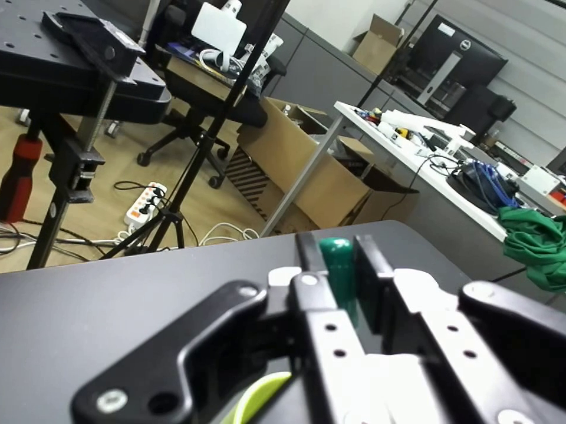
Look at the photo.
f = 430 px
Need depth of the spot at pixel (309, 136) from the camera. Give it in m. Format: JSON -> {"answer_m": 2.06}
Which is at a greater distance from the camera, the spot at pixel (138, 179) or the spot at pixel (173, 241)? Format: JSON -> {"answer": "spot at pixel (138, 179)"}
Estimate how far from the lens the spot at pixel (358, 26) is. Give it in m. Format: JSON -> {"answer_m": 3.23}
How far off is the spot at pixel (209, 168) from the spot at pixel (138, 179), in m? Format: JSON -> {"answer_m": 0.55}
